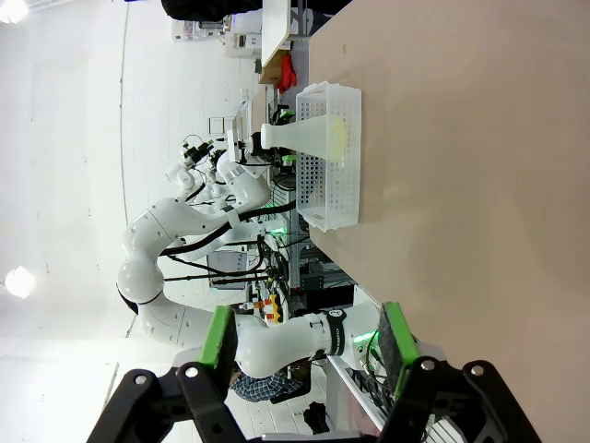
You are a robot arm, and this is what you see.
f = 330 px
Q1. What's the camera's distance to the spot at <105, 311>?
a: 27.1 feet
b: 13.9 feet
A1. b

Q2. The spot at <79, 126> — depth?
a: 20.3 feet
b: 57.5 feet
c: 34.2 feet
d: 12.1 feet
A2. d

Q3. The spot at <410, 168> or the spot at <157, 113>, farther from camera?
a: the spot at <157, 113>
b: the spot at <410, 168>
A3. a

Q4. Work out whether the spot at <463, 155> or the spot at <331, 280> is the more distant one.
a: the spot at <463, 155>
b: the spot at <331, 280>
A4. b

Q5. Tell me the distance from the viewpoint to the spot at <401, 347>.
a: 0.5 feet
b: 0.2 feet
c: 0.4 feet
d: 0.3 feet
A5. c

Q6. Report the point-to-point distance between the spot at <401, 347> and the spot at <157, 113>.
a: 25.6 feet
b: 44.0 feet
c: 14.9 feet
A6. c

